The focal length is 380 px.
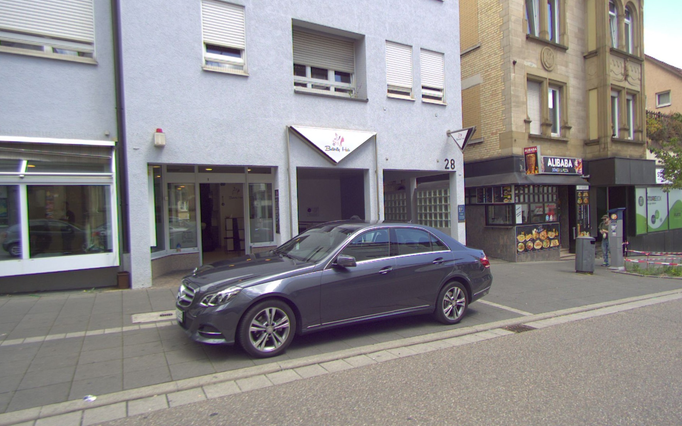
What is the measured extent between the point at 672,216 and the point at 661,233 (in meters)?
1.51

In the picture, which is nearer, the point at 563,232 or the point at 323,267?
the point at 323,267

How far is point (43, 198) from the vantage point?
36.1ft

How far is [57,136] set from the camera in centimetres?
718

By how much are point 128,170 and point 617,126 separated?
58.7 ft

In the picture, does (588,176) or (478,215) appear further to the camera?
(588,176)

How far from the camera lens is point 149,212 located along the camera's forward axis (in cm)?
779

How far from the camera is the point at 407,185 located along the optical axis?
13680 mm

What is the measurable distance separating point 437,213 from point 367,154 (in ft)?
13.2

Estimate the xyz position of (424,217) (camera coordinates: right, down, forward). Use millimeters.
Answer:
(2916, 167, 13193)

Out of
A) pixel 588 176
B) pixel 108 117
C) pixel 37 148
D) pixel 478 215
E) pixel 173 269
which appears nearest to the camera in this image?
pixel 37 148

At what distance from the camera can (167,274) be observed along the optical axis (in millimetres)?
8706

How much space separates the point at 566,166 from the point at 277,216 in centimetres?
1181

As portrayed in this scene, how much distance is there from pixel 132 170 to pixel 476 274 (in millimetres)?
6541

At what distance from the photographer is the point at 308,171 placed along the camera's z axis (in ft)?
56.9

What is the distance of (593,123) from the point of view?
15218mm

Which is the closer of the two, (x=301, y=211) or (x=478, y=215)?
(x=478, y=215)

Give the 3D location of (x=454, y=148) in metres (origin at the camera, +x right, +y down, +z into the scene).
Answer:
(3.48, -1.92, 11.65)

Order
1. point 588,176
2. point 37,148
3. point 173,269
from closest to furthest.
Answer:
1. point 37,148
2. point 173,269
3. point 588,176

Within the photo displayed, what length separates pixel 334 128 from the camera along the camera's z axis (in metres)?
9.35

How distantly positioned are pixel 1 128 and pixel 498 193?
520 inches

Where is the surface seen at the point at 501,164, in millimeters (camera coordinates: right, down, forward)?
(5617, -1637, 13228)

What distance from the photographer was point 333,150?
9362mm
